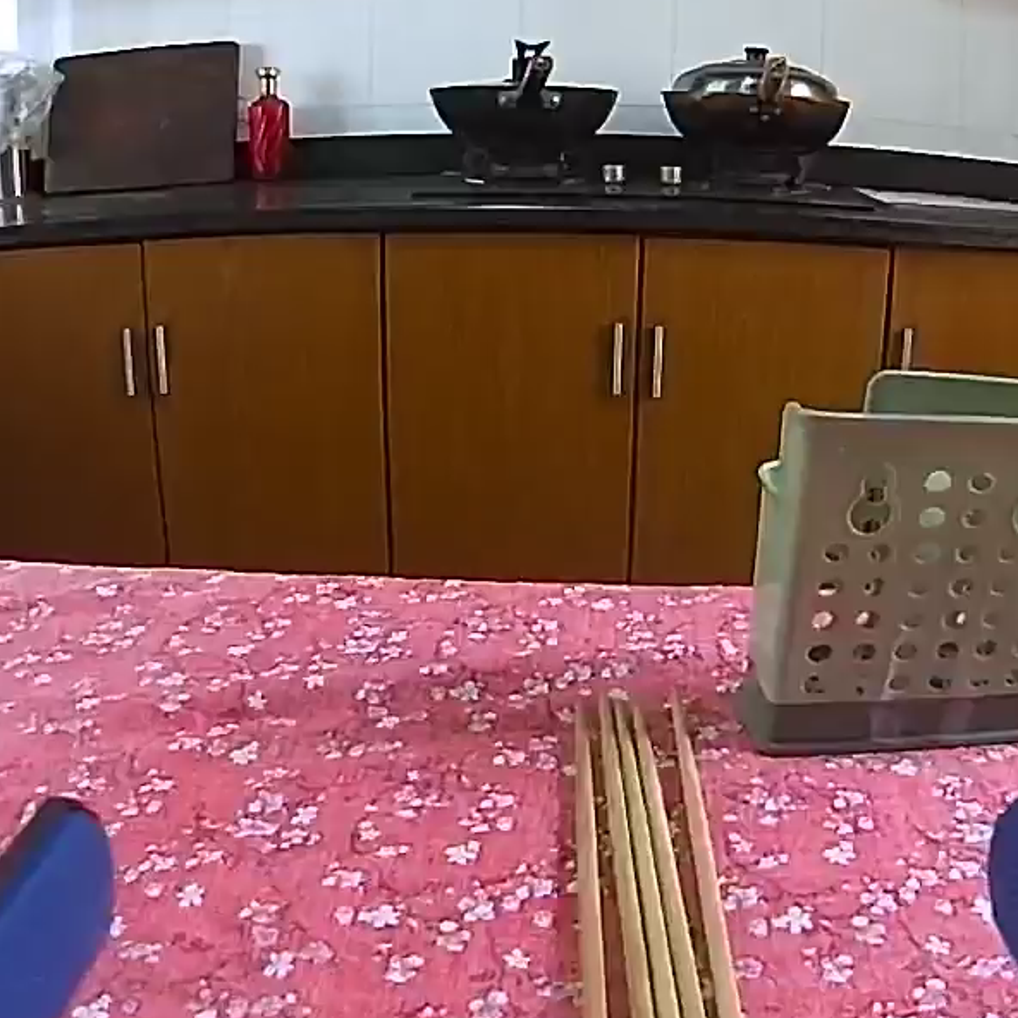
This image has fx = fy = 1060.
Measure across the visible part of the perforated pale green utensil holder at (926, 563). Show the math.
Actual size ≈ 15.9 cm
Opposite edges: (909, 746), (942, 373)
Size in the image = sqrt((942 - 909)^2 + (746 - 373)^2) = 374 px
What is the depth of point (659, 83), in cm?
199.5
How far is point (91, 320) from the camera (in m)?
1.579
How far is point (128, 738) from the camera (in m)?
0.413
